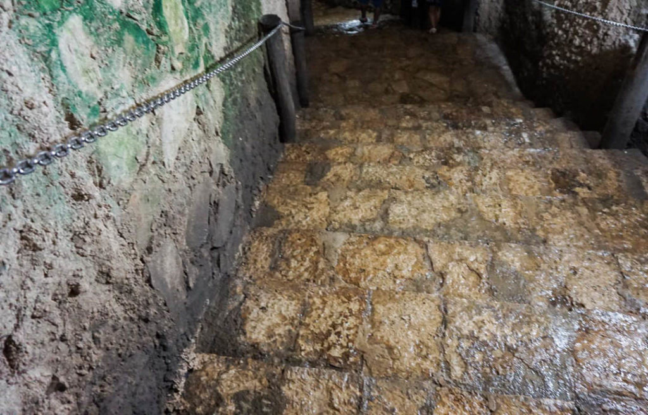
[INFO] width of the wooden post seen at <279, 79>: 0.3 ft
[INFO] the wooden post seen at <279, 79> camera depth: 9.3 ft
